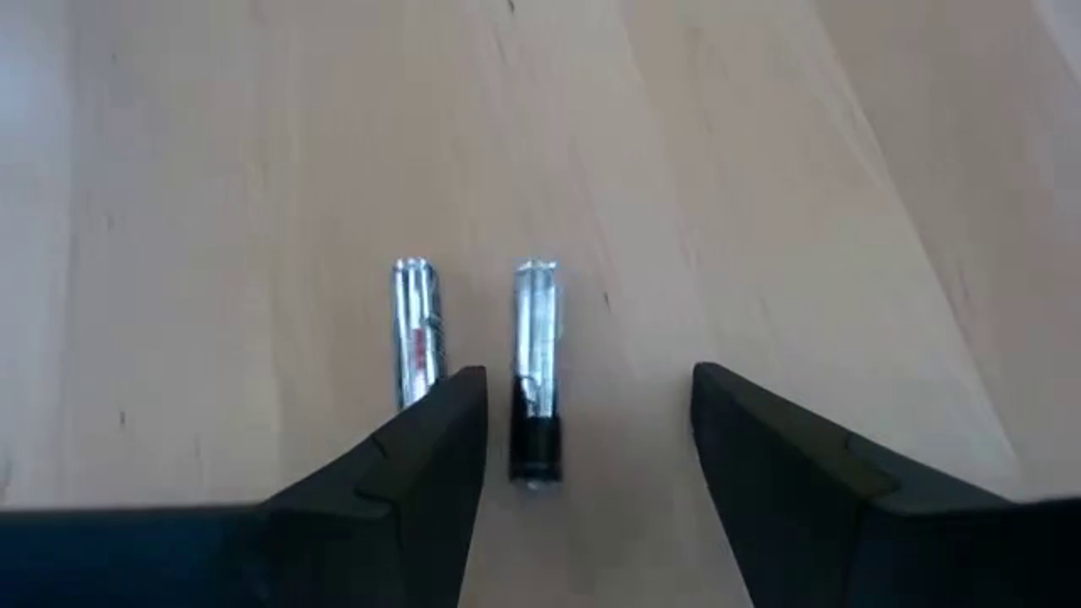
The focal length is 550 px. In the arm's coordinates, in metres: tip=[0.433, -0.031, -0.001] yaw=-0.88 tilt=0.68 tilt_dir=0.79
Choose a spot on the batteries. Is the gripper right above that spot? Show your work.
Batteries: at (532, 372)
Where the gripper would land: (592, 395)
Offset right in the image ~ -0.010 m
Offset up in the image ~ 0.003 m
Image right, in the arm's axes = (cos(yaw), sin(yaw)) = (cos(-0.88), sin(-0.88)) = (0.637, -0.771)
Image up, in the arm's axes = (-sin(yaw), cos(yaw)) = (0.771, 0.637)
Move = offset right * image right + offset up * image up = -0.010 * (0.637, -0.771) + 0.003 * (0.771, 0.637) = (-0.004, 0.010) m
Target = tip + move = (0.433, -0.031) + (-0.004, 0.010) = (0.429, -0.021) m
Length of the move = sqrt((-0.004)**2 + 0.010**2) = 0.011 m
Lined up (within 0.02 m)? 0.011 < 0.02, so yes
